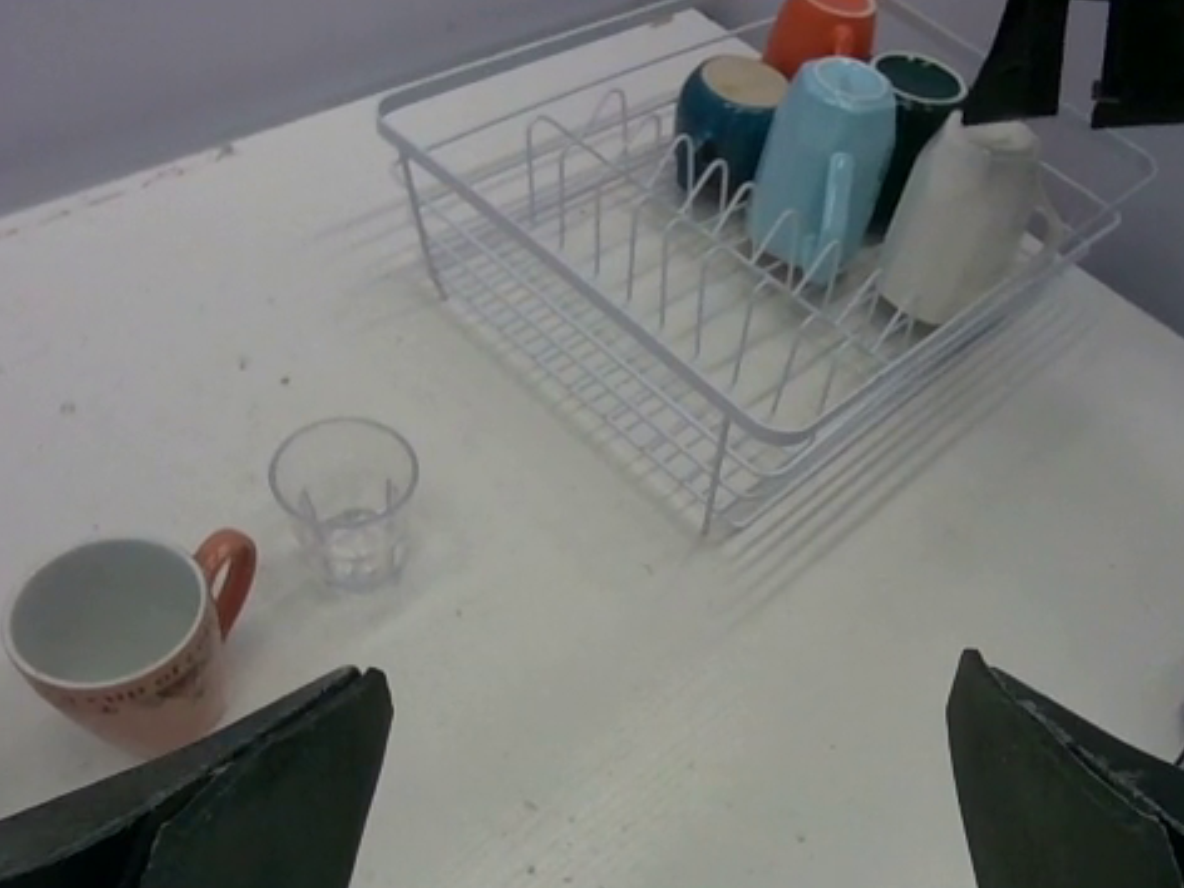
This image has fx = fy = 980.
Q: If the image were flipped so that up becomes down, which side of the salmon-pink cup at (114, 628) would the dark cup at (728, 101) be on, right or left?
A: right
Q: If this photo were printed on thin paper, held up to a light and viewed from the back, on which side would the salmon-pink cup at (114, 628) be: left or right?
A: right
Q: If a depth image from this camera shows near things brighter, would the salmon-pink cup at (114, 628) appear brighter than the dark cup at (728, 101)?
A: yes
Q: If the dark cup at (728, 101) and the salmon-pink cup at (114, 628) swapped places, would the dark cup at (728, 101) look smaller to the camera afterward?
A: no
